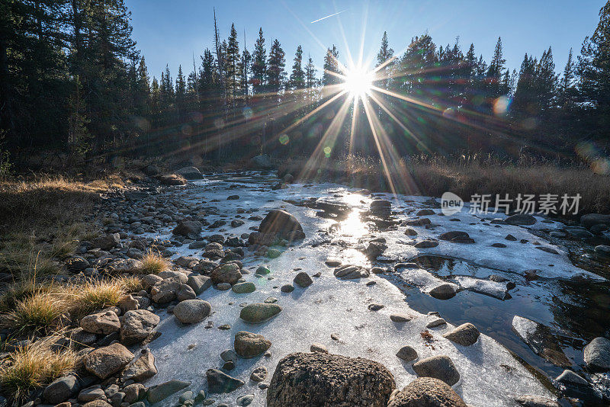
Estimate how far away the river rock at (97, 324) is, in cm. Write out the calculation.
Endpoints: (82, 328), (119, 319)
Physical size ~ 33.3 cm
Size in pixels = sqrt((119 - 82)**2 + (328 - 319)**2) = 38 px
Focal length ~ 260 px
Distance = focal length * physical size / size in pixels = 260 * 33.3 / 38 = 227.8 cm
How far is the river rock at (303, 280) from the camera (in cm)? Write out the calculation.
Endpoints: (297, 274), (310, 285)
Physical size ~ 22.9 cm
Size in pixels = sqrt((310 - 297)**2 + (285 - 274)**2) = 17 px
Distance = focal length * physical size / size in pixels = 260 * 22.9 / 17 = 350.2 cm
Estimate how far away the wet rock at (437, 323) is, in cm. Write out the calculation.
Endpoints: (426, 326), (445, 320)
Physical size ~ 20.3 cm
Size in pixels = sqrt((445 - 426)**2 + (326 - 320)**2) = 20 px
Distance = focal length * physical size / size in pixels = 260 * 20.3 / 20 = 263.9 cm
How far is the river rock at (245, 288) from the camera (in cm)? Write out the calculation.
Endpoints: (231, 288), (255, 287)
Physical size ~ 30.6 cm
Size in pixels = sqrt((255 - 231)**2 + (288 - 287)**2) = 24 px
Distance = focal length * physical size / size in pixels = 260 * 30.6 / 24 = 331.5 cm
